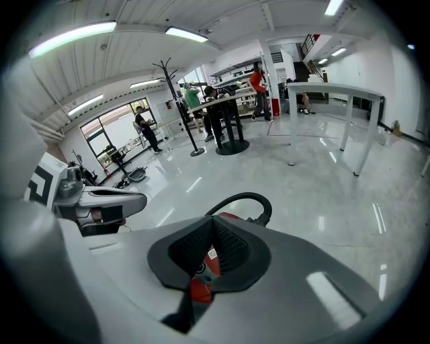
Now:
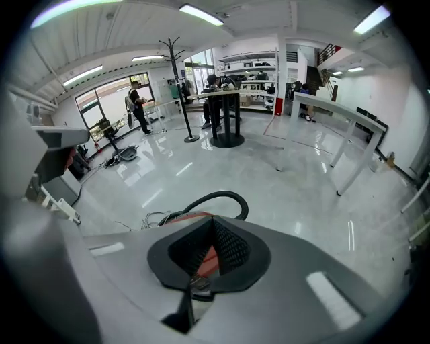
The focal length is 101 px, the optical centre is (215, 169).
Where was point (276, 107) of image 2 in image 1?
[273, 108]
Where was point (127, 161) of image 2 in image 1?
[137, 182]
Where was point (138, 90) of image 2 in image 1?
[141, 114]
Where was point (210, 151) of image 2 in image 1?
[218, 160]
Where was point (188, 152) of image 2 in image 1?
[196, 165]
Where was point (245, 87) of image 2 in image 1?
[240, 95]
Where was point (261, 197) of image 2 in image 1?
[279, 195]
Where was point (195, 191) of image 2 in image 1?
[210, 200]
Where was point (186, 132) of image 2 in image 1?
[191, 147]
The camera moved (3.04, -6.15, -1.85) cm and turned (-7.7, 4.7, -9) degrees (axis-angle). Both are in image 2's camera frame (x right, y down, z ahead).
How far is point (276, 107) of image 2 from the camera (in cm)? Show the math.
In image 1: (273, 108)
Lens distortion: too large to triangulate
Depth ≈ 231.6 cm
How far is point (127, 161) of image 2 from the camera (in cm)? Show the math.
In image 1: (137, 182)
Lens distortion: too large to triangulate
Depth ≈ 157.9 cm
